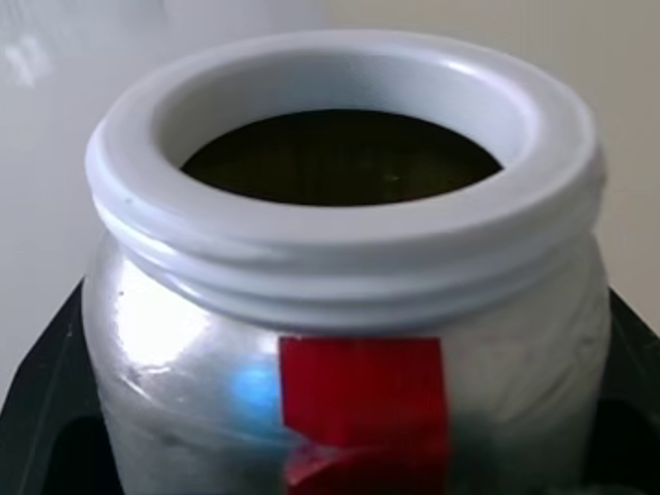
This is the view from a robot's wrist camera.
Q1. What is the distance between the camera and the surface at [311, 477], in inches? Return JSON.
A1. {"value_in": 2.7}

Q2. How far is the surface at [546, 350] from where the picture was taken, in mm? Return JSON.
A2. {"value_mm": 74}

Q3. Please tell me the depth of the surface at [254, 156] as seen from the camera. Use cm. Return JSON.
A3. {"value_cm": 10.0}

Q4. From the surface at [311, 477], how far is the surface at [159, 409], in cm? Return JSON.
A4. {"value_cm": 1.7}

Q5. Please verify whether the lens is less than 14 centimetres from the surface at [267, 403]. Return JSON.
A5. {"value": true}

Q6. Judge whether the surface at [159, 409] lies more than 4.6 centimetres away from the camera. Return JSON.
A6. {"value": true}

